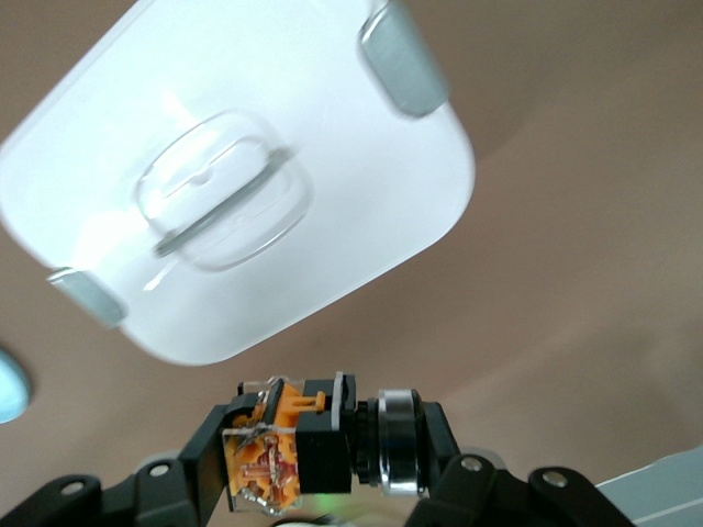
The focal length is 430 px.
camera-nearest of point x=341, y=449 and point x=51, y=63 - point x=341, y=449
range to the box at pixel x=243, y=165 - 0.296 meters
